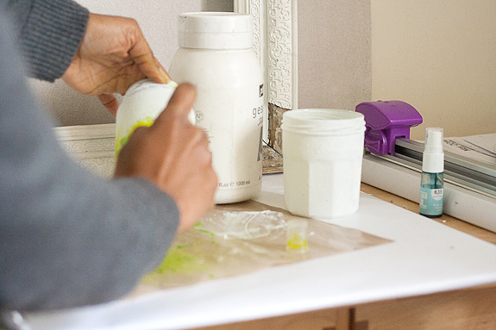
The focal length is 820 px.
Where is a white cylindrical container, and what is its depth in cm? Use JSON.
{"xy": [224, 96], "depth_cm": 81.7}
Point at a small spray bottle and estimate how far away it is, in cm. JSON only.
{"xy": [432, 174], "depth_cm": 81.3}
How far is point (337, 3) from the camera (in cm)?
101.4
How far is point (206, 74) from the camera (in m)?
0.812
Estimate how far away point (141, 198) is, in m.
0.598
